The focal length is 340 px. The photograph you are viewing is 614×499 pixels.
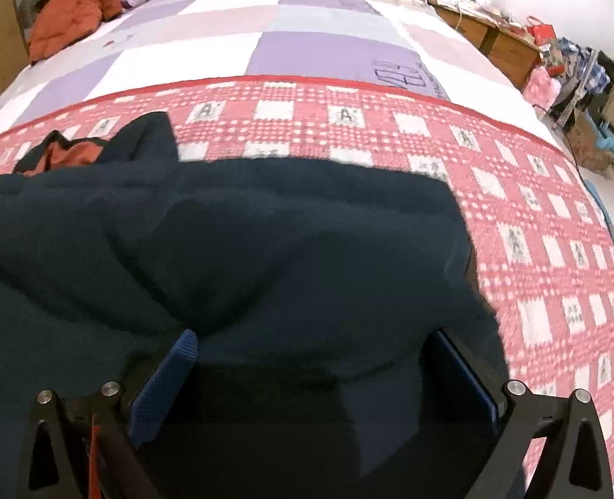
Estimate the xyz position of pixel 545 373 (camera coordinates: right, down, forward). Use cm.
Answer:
(19.3, 10.1, 18.1)

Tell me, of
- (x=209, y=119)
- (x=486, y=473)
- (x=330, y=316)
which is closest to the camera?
(x=486, y=473)

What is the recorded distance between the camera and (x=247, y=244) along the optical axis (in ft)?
0.37

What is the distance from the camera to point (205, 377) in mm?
96

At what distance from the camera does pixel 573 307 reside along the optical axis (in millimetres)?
213

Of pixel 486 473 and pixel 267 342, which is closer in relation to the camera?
pixel 486 473

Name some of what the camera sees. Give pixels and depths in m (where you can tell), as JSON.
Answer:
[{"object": "orange jacket", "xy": [68, 19]}, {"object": "checked blanket", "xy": [527, 223], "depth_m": 0.260}]

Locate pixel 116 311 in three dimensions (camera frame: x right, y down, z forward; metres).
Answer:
(-0.080, 0.025, 0.109)

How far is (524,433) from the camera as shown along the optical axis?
44 mm

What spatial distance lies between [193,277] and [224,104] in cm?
27.6

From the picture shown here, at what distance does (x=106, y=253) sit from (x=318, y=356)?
0.321ft

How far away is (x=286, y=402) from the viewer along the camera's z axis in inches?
3.63

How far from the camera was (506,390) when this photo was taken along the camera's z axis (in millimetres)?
59

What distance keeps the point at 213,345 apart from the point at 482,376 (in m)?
0.09

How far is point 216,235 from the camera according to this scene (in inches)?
4.54

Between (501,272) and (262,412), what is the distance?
229mm

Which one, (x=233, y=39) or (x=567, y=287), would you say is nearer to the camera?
(x=567, y=287)

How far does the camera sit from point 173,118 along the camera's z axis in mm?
305
